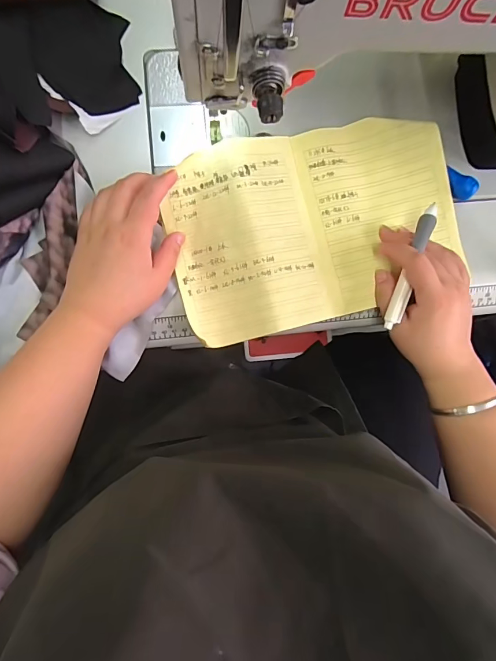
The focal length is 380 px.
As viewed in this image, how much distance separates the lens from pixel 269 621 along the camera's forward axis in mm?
183

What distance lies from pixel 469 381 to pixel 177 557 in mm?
294

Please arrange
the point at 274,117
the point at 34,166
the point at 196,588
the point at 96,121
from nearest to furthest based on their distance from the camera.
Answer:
1. the point at 196,588
2. the point at 274,117
3. the point at 34,166
4. the point at 96,121

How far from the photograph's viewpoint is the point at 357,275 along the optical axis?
386 millimetres

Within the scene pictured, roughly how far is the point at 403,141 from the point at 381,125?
0.092 feet

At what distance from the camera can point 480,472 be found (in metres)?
0.34

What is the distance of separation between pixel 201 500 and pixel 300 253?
24.1 centimetres

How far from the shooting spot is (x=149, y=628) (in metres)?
0.16

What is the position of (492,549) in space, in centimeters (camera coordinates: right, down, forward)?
(13.8, 12.4, 21.6)

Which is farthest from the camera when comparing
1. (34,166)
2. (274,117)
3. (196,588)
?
(34,166)

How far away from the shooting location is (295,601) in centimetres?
19.2

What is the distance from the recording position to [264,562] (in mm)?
202

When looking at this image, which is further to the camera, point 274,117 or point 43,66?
point 43,66

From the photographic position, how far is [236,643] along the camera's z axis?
17.0cm

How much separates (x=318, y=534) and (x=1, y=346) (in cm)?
31.5

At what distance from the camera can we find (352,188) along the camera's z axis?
389 mm

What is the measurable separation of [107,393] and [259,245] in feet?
1.00

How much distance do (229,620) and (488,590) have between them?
0.428 feet

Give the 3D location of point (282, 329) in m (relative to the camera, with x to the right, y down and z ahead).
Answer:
(0.033, -0.001, 0.363)

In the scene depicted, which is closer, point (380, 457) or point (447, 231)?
point (380, 457)

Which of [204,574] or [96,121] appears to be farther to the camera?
[96,121]

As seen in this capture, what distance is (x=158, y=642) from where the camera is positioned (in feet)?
0.51

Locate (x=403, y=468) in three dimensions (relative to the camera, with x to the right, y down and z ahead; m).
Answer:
(0.110, 0.098, 0.271)
